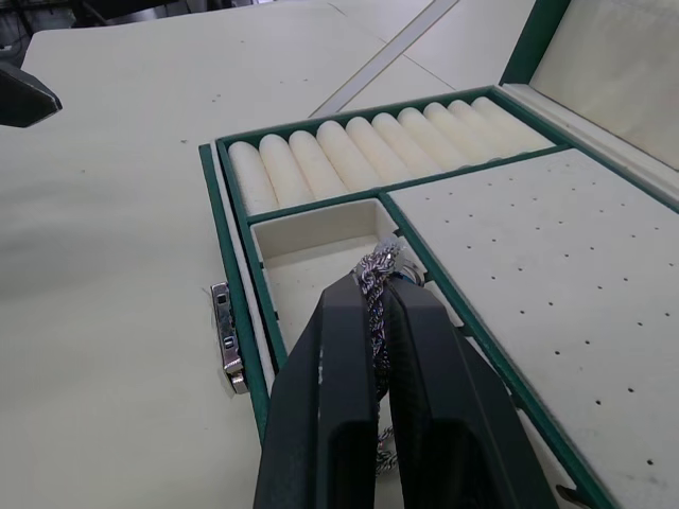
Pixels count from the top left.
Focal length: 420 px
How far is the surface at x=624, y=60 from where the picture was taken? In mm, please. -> Approximately 193 mm.
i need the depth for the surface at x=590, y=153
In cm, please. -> Approximately 17.9 cm.
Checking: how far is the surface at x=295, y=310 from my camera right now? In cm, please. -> Approximately 14.2 cm.
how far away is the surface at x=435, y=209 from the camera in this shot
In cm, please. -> Approximately 15.6 cm.
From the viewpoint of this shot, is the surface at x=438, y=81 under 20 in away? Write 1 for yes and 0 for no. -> 1
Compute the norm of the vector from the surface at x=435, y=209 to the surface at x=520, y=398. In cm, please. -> Approximately 7.6 cm.
